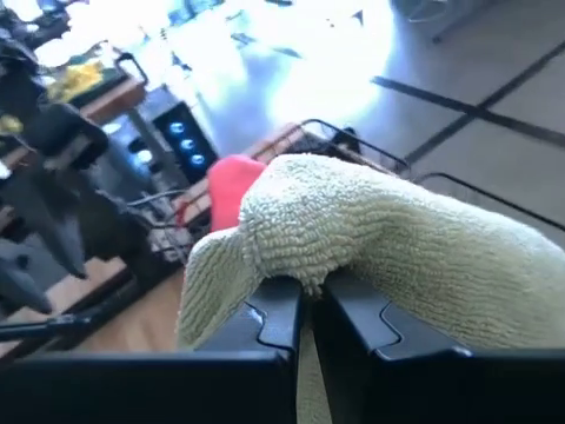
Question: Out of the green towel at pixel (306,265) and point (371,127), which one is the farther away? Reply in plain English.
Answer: Of the green towel at pixel (306,265) and point (371,127), the one sitting further away is point (371,127).

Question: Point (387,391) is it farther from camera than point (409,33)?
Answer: no

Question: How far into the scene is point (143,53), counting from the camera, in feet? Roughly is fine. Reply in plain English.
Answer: In this image, the depth of point (143,53) is roughly 13ft.

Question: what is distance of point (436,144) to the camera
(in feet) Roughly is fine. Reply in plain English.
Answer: As far as I can tell, point (436,144) is 6ft from the camera.

